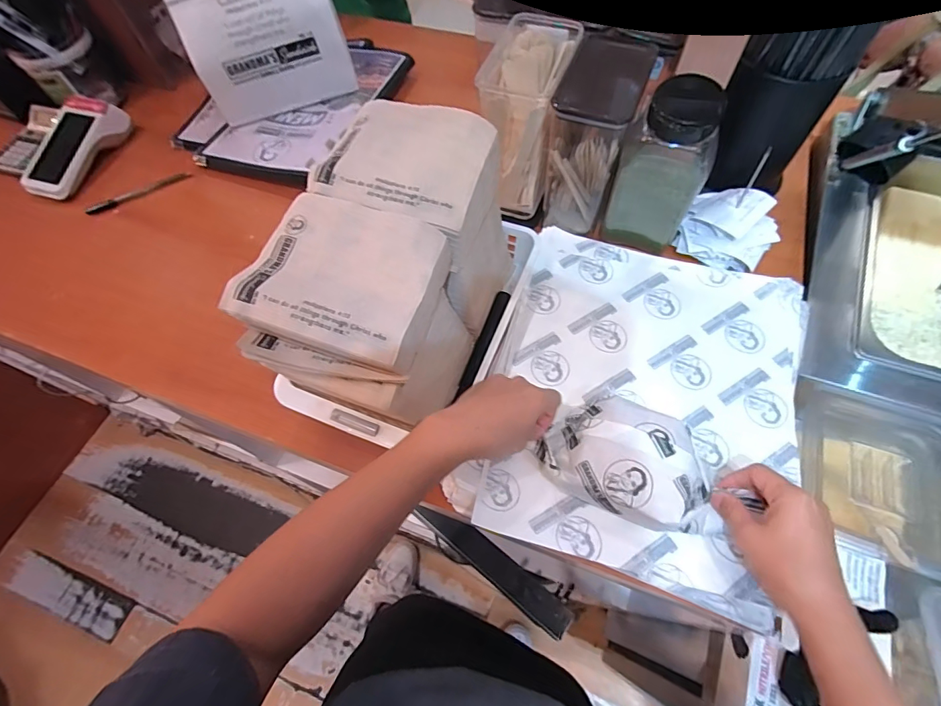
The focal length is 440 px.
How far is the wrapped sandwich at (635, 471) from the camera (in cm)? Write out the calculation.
Endpoints: (550, 426), (711, 495)
Real size ~ 16.3 cm
Size in pixels = sqrt((711 - 550)**2 + (495 - 426)**2) = 175 px
Distance = focal length * real size / size in pixels = 440 * 16.3 / 175 = 41.0 cm
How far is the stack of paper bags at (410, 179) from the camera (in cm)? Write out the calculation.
Endpoints: (345, 132), (510, 275)
Real size ~ 23.1 cm
Size in pixels = sqrt((510 - 345)**2 + (275 - 132)**2) = 218 px
Distance = focal length * real size / size in pixels = 440 * 23.1 / 218 = 46.6 cm
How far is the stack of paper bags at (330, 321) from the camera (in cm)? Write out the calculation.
Endpoints: (226, 283), (462, 373)
Real size ~ 23.8 cm
Size in pixels = sqrt((462 - 226)**2 + (373 - 283)**2) = 253 px
Distance = focal length * real size / size in pixels = 440 * 23.8 / 253 = 41.4 cm
